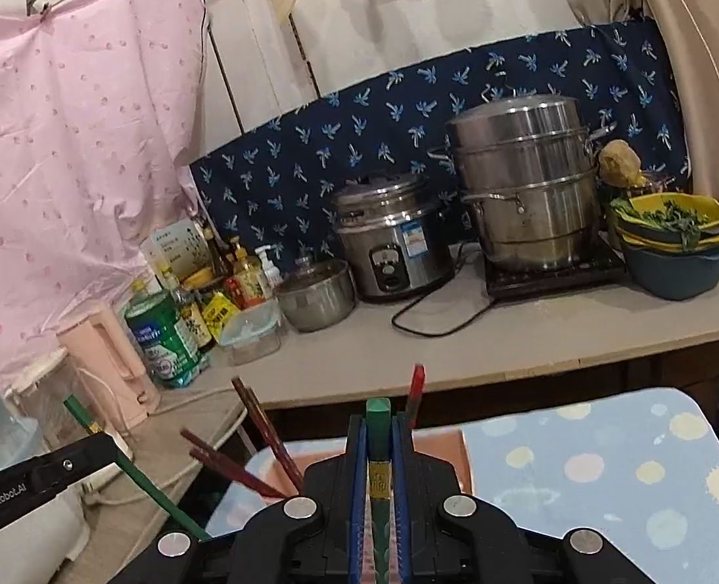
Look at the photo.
In this picture, how far from the camera is the surface at x=547, y=548? 63 millimetres.
Is the surface at x=367, y=367 set back farther from the camera than the surface at x=627, y=494? (Y/N) Y
Which is closer to the camera if you compare the surface at x=183, y=213 and the surface at x=350, y=329? The surface at x=350, y=329 is the nearer one.
